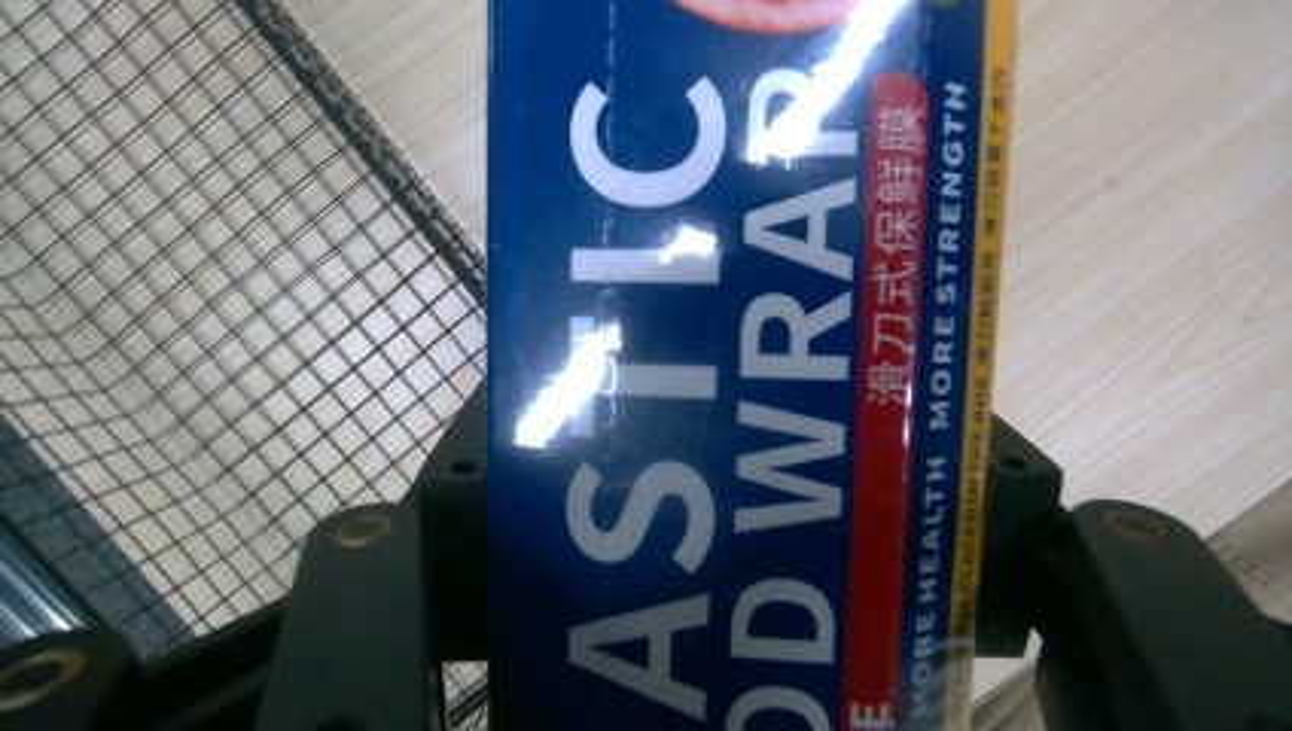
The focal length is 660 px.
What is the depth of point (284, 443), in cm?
25.8
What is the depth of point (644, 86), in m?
0.06
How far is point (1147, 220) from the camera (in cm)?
26.6
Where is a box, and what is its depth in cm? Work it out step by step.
Position in the image: (748, 144)
Edge pixels: (489, 365), (991, 365)
Size in the image = 991 - 489 = 502 px
Real size ≈ 5.1 cm
Distance from the camera = focal length · real size / size in the image = 660 · 5.1 / 502 = 6.7 cm
